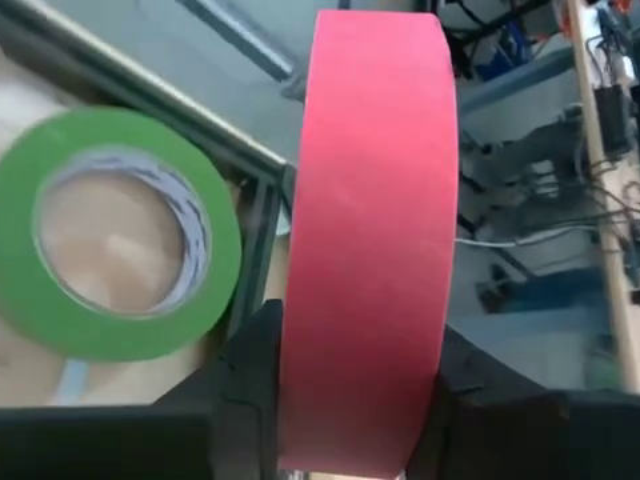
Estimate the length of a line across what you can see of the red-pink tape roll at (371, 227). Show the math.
Actual span ≈ 2.5 cm
Opposite edges: (291, 236), (452, 251)
Apparent span = sqrt((452 - 291)^2 + (251 - 236)^2) = 162 px
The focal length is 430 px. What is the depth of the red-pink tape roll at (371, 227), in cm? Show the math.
Distance = focal length * actual span / apparent span = 430 * 2.5 / 162 = 6.6 cm
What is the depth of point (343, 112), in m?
0.073
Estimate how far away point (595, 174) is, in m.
1.398
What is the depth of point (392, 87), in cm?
7.6
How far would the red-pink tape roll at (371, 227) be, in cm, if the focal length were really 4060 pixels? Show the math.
Distance = focal length * actual span / apparent span = 4060 * 2.5 / 162 = 62.7 cm
